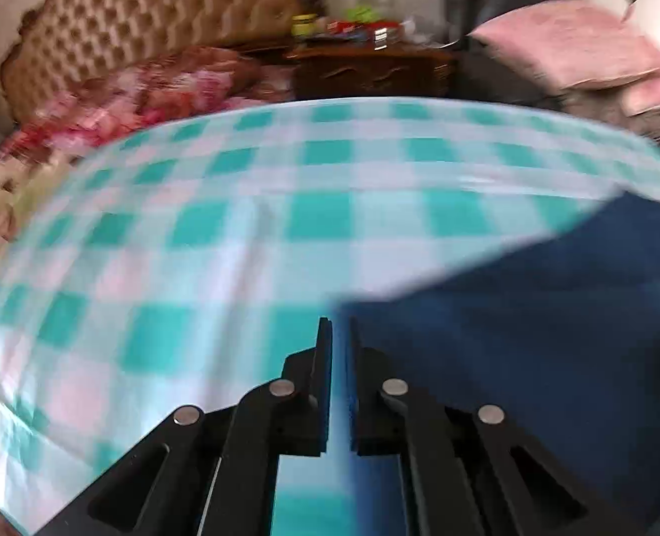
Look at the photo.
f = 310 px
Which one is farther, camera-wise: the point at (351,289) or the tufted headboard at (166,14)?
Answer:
The tufted headboard at (166,14)
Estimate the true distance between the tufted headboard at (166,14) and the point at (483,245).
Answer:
154.9 cm
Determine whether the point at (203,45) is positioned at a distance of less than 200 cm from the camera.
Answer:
Yes
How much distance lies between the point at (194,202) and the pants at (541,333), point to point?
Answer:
31.1 cm
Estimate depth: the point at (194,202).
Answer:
27.4 cm
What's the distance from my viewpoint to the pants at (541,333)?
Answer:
17.0 cm
